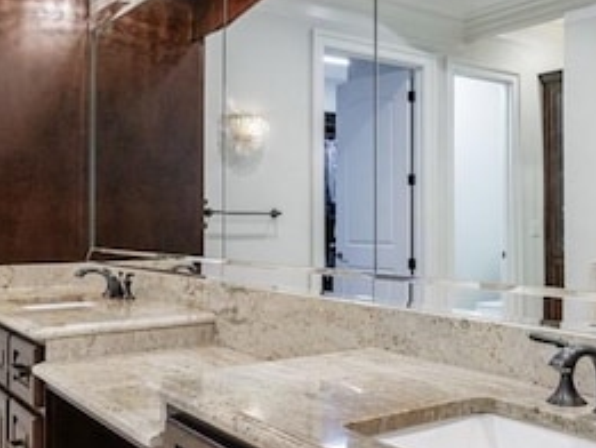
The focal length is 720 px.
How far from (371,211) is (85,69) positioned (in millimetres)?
1951

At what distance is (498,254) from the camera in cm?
159

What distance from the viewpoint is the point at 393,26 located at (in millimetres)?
1990

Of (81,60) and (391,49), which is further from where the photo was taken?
(81,60)

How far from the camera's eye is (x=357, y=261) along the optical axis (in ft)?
6.90

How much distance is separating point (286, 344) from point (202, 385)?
2.18ft

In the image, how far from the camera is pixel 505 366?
1467mm

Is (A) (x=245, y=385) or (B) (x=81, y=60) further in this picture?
(B) (x=81, y=60)

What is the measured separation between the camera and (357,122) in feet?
7.14

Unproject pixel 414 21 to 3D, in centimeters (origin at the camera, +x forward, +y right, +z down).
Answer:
(192, 32, -55)

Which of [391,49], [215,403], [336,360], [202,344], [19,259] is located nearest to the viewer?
[215,403]

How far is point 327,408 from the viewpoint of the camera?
1.26 meters

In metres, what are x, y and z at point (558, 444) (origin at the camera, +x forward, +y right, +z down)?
(1.17, 0.44, 0.37)

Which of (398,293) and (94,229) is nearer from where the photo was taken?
(398,293)

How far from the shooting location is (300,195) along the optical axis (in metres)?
2.42

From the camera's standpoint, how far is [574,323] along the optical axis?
1.37m

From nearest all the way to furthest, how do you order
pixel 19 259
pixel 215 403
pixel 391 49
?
pixel 215 403, pixel 391 49, pixel 19 259

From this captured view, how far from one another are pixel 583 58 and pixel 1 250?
2679 millimetres

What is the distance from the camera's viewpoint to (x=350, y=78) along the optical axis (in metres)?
2.20

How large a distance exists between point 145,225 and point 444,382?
2152mm

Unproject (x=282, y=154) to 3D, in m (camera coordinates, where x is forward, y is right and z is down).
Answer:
(2.53, -0.05, -0.24)

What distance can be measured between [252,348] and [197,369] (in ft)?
0.95

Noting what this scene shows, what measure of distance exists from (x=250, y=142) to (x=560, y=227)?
146cm
